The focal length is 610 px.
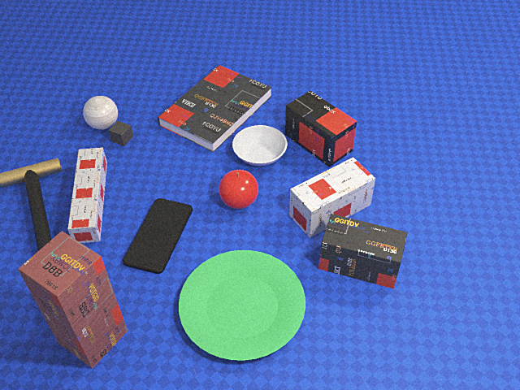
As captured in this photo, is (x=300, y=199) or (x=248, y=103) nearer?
(x=300, y=199)

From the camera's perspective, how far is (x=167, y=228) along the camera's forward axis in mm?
1044

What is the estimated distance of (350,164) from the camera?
1.051 m

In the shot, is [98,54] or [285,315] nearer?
[285,315]

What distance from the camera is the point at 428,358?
0.888 m

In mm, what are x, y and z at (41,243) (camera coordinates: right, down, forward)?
(-360, 80, 1005)

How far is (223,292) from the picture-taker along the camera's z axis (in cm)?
96.2

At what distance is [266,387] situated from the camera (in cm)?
86.3

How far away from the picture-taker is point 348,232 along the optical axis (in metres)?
0.950

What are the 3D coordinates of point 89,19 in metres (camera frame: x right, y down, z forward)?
(-0.416, -0.430, 1.488)

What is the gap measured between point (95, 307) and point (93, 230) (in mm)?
222

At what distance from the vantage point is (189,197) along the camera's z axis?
110.2cm

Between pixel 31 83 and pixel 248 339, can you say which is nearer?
pixel 248 339

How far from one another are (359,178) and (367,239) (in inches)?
5.14

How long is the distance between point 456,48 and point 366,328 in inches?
30.18

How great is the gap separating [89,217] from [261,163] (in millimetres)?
317

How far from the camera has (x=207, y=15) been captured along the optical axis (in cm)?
149.0
